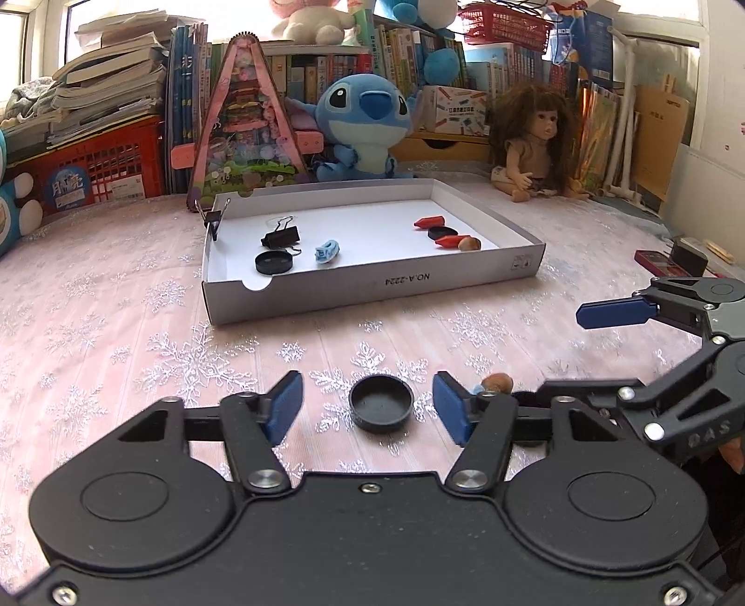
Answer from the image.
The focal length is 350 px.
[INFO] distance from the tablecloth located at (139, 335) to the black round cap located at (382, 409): 7.1 inches
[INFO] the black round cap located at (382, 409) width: 1.3 inches
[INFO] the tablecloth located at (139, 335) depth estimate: 8.3 inches
